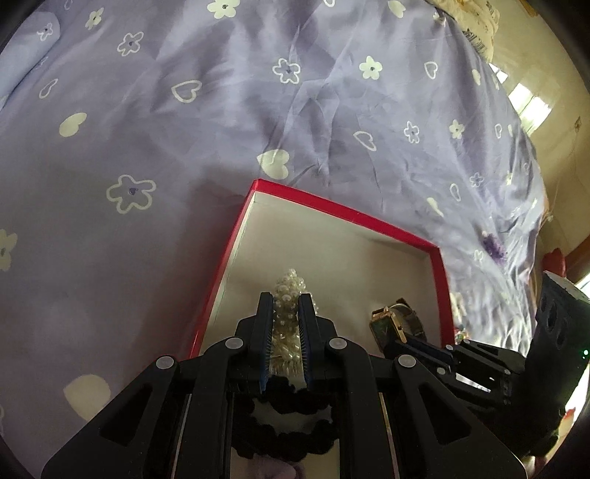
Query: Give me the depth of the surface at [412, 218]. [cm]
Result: 25.2
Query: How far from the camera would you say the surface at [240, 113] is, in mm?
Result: 226
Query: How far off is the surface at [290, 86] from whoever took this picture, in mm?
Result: 255
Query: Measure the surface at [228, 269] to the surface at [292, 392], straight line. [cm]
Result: 9.4
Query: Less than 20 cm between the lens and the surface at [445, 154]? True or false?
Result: false
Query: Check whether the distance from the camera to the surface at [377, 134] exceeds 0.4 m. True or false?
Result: false
